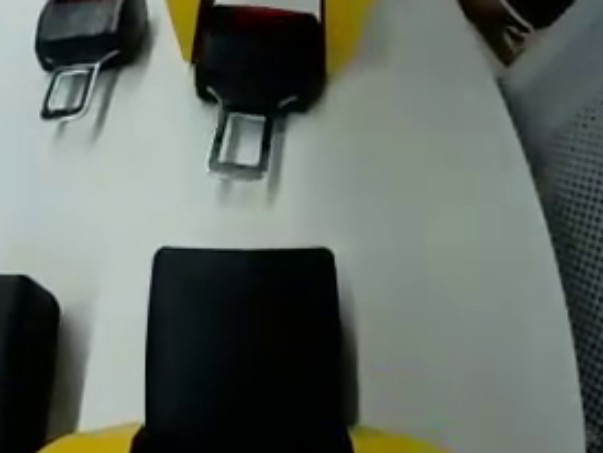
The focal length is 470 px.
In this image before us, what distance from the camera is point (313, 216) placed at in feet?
0.570

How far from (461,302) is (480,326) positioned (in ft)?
0.039

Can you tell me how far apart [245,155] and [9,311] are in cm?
10.6

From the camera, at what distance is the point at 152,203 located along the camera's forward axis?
168 millimetres

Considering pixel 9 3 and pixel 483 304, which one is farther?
pixel 9 3

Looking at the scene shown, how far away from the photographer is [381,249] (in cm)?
17.1

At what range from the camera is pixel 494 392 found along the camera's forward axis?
148 millimetres

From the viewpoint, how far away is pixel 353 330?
15.4cm

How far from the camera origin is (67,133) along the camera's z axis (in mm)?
180

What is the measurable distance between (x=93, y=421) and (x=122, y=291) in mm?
46

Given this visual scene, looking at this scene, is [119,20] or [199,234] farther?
[119,20]

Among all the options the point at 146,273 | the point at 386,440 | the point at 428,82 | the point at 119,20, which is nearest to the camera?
the point at 386,440

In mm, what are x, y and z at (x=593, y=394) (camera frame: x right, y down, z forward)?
(127, 72, 162)

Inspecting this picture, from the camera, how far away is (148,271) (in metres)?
0.155

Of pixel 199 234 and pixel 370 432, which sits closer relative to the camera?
pixel 370 432

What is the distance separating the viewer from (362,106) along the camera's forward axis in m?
0.205

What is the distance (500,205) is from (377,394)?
0.097 m

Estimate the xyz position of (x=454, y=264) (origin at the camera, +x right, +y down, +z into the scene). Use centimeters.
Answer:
(5.8, 1.5, 17.1)

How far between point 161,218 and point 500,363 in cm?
13.5

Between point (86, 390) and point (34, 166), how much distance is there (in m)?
0.097

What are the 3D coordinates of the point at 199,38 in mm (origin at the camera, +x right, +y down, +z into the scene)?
(-44, -83, 191)

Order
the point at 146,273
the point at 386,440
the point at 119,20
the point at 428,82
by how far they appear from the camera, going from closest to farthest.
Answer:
the point at 386,440 < the point at 146,273 < the point at 119,20 < the point at 428,82

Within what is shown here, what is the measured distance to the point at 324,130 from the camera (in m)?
0.195
